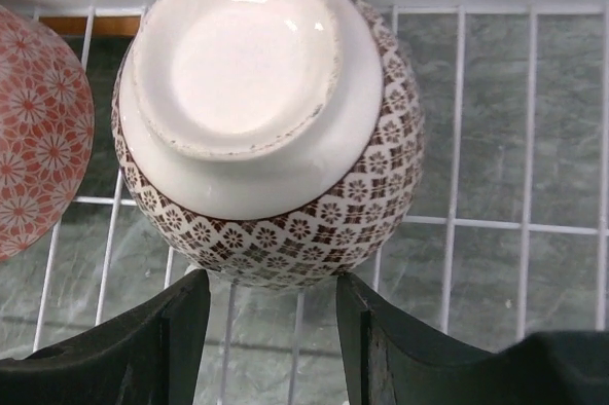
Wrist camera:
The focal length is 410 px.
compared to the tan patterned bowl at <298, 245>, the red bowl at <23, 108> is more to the left in this shot.
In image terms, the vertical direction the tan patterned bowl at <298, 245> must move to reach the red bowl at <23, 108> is up.
